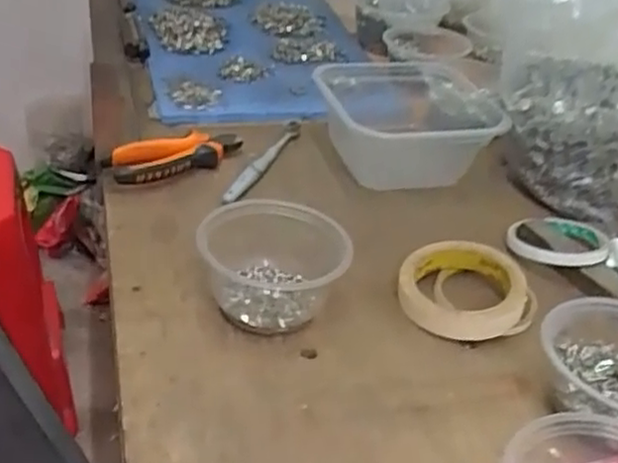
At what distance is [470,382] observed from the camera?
52.8 cm

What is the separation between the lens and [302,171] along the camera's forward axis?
74.4cm

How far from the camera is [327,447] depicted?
0.461 meters

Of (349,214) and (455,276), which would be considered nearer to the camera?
(455,276)

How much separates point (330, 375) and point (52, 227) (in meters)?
1.226

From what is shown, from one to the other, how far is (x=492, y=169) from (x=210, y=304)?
380 millimetres

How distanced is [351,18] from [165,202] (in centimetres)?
67.2

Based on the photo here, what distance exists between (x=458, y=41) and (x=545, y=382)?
1.957ft

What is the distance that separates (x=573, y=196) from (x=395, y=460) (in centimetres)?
37.5

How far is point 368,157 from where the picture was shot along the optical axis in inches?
29.57

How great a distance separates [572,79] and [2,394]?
70.0 centimetres

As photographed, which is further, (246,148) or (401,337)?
(246,148)

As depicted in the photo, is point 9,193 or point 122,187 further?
point 9,193

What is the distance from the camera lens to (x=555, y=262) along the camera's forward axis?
0.622 meters

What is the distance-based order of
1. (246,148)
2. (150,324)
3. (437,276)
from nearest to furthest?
(150,324), (437,276), (246,148)

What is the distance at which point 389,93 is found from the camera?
33.40 inches

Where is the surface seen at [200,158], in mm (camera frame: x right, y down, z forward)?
(-109, -73, 713)

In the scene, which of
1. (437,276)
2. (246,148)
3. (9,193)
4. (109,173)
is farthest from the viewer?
(9,193)

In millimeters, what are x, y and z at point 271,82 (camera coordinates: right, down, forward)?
(-47, -188, 896)

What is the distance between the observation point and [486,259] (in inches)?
23.91

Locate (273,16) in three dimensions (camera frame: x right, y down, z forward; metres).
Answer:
(-0.053, -0.323, 1.064)

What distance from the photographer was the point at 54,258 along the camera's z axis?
5.370 ft

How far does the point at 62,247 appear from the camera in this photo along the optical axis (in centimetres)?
164.3
